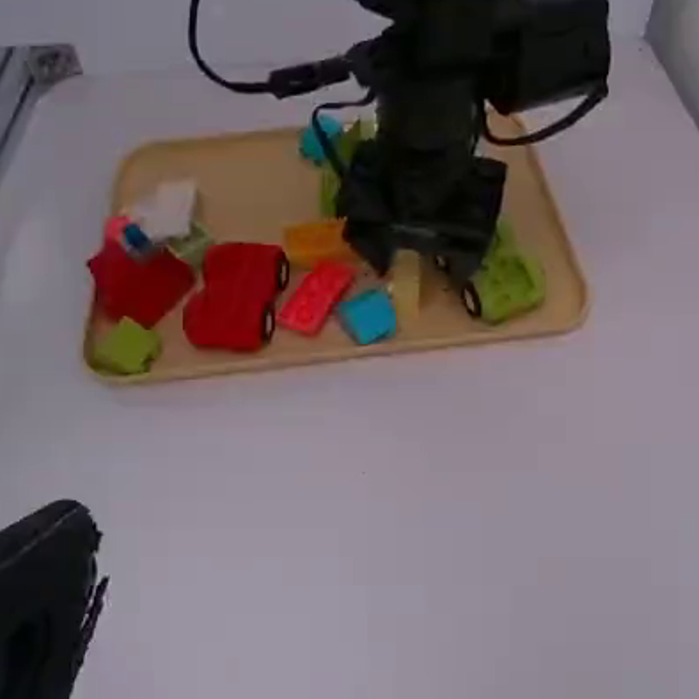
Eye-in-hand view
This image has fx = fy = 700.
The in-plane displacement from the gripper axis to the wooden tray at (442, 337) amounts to 1 centimetre right and 19 centimetres down.
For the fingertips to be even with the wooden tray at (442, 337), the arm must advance 37 centimetres.
